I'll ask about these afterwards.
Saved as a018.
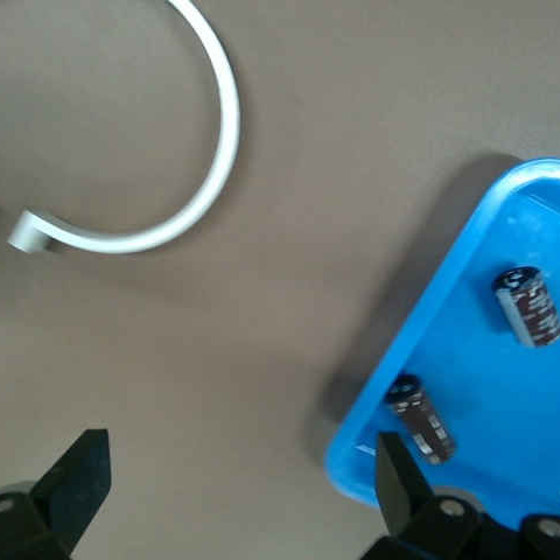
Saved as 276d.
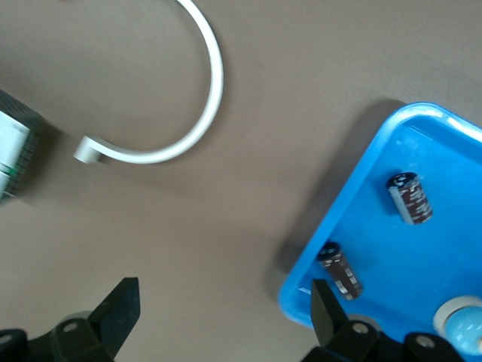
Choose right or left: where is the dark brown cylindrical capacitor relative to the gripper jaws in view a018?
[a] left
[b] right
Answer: [b]
